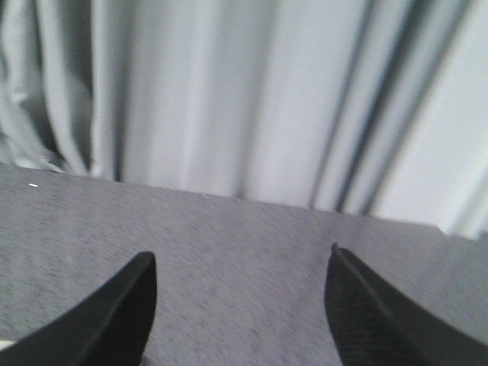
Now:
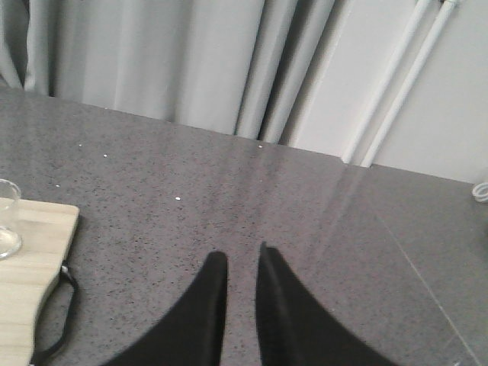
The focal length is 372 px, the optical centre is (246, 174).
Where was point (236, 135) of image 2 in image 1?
[313, 208]
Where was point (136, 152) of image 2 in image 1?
[206, 248]
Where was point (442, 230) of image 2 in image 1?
out of view
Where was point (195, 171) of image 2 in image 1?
[272, 270]
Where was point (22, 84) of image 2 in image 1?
[89, 171]
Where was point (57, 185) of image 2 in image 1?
hidden
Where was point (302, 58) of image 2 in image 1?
[390, 122]
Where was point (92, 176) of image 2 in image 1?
hidden
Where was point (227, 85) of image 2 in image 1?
[302, 158]
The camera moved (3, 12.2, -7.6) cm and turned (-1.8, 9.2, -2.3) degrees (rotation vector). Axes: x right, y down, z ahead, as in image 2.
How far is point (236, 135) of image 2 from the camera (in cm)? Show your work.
In image 1: (313, 208)
Lens distortion: small
Without the rotation = (313, 208) rotated by (1.8, -9.2, 2.3) degrees = (251, 197)
Disparity in y = 197 - 135 = 62 px
Pixels from centre = 197 - 174 = 23 px
Depth = (focal length · move down - pixels from centre · move ahead) / disparity = (372 · 12.2 - 23 · (-7.6)) / 62 = (4538.4 - (-174.8)) / 62 = 4713.2 / 62 = 76.0 cm
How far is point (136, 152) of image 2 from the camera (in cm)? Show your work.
In image 1: (206, 248)
Lens distortion: small
Without the rotation = (206, 248) rotated by (1.8, -9.2, 2.3) degrees = (142, 235)
Disparity in y = 235 - 152 = 83 px
Pixels from centre = 235 - 174 = 61 px
Depth = (focal length · move down - pixels from centre · move ahead) / disparity = (372 · 12.2 - 61 · (-7.6)) / 83 = (4538.4 - (-463.6)) / 83 = 5002 / 83 = 60.3 cm
